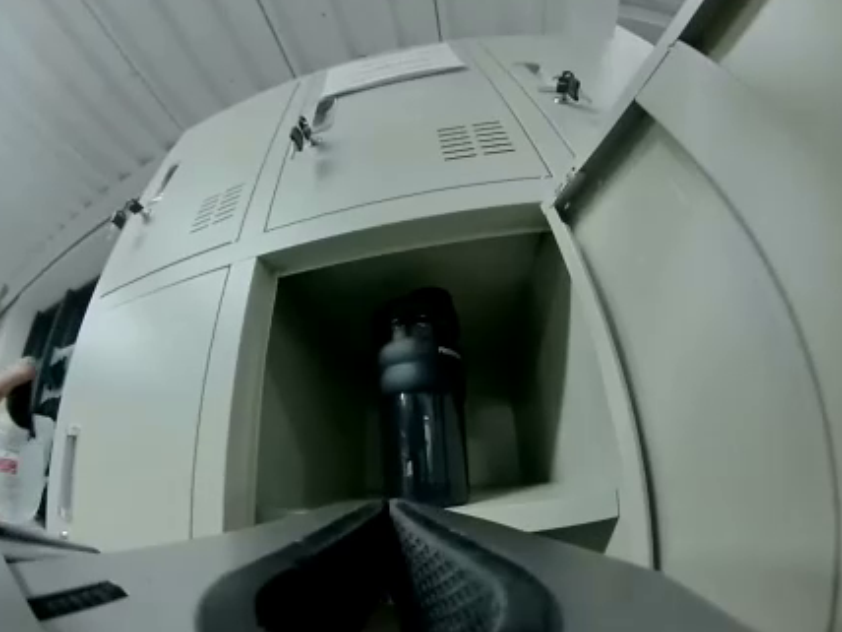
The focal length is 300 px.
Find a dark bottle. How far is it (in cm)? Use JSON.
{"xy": [425, 406], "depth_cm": 24.8}
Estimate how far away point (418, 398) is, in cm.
25.1
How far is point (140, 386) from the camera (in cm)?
23.8
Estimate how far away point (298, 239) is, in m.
0.25
